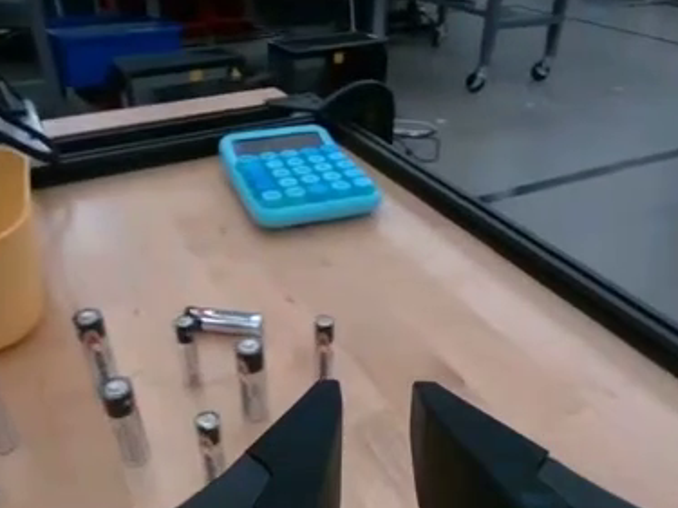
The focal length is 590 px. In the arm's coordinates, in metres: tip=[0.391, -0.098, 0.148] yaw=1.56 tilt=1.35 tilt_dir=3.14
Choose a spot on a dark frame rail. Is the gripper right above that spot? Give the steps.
Dark frame rail: at (592, 297)
Where the gripper would land: below the image
Offset right in the image ≈ 0.155 m
Offset up in the image ≈ 0.229 m
Image right, in the arm's axes = (cos(yaw), sin(yaw)) = (cos(1.56), sin(1.56)) = (0.011, 1.000)
Image up, in the arm's axes = (-sin(yaw), cos(yaw)) = (-1.000, 0.011)
Move = offset right · image right + offset up · image up = 0.155 · (0.011, 1.000) + 0.229 · (-1.000, 0.011) = (-0.227, 0.158) m
Target = tip + move = (0.391, -0.098) + (-0.227, 0.158) = (0.164, 0.060) m
Distance to move = √((-0.227)² + 0.158²) = 0.277 m
Lined up (within 0.02 m)? 0.277 ≥ 0.02, so no
